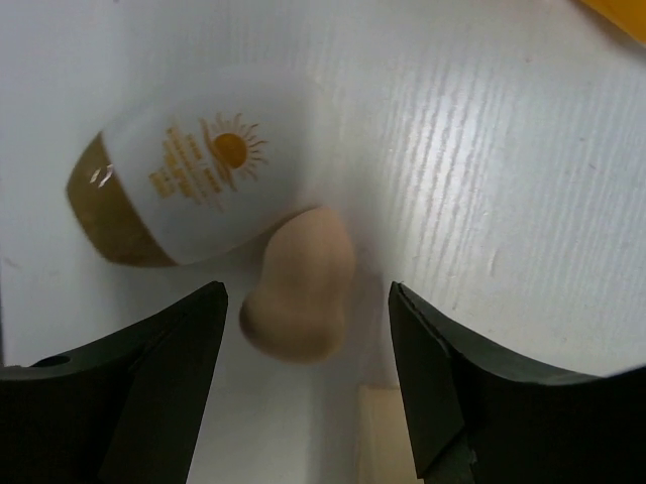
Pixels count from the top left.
From where the picture was taken, the white egg-shaped container seen at (177, 186) is about 0.132 meters away.
In this image, the depth of the white counter seen at (485, 151) is roughly 0.150 meters.
The surface at (247, 308) and the surface at (335, 219) are 0.046 meters apart.
